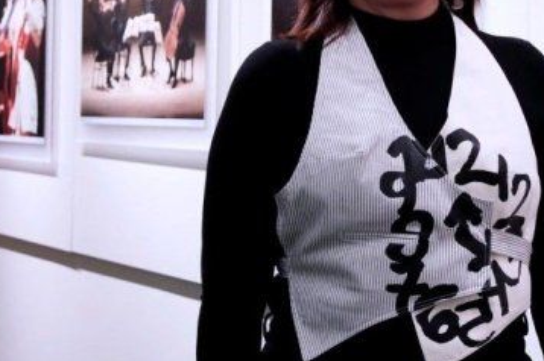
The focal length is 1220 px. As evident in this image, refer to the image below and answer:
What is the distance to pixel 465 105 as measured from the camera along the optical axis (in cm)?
164

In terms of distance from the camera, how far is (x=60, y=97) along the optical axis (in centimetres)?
412

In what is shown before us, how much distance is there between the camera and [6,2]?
4.53 meters

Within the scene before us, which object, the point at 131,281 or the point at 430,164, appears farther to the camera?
the point at 131,281

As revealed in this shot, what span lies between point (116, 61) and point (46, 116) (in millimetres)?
630

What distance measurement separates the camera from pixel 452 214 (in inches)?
63.2

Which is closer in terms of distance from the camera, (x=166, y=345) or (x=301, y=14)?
(x=301, y=14)

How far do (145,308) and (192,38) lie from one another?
86 centimetres

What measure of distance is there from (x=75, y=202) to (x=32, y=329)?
0.73 meters

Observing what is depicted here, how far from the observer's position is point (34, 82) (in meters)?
4.26

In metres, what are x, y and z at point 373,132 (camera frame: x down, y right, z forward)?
(-0.06, 0.13, 1.61)

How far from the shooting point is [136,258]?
3.60 metres

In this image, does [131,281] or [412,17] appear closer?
[412,17]

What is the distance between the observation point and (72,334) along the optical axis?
4167 mm

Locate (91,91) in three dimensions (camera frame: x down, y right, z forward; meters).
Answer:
(-0.27, -0.54, 3.81)

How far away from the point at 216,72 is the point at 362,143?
5.19 ft

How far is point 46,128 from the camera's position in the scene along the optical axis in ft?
13.7

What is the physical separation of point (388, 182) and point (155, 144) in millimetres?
1926

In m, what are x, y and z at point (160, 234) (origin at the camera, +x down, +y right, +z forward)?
(0.15, -0.31, 3.44)

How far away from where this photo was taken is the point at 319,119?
1635mm

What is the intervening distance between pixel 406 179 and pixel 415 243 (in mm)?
85
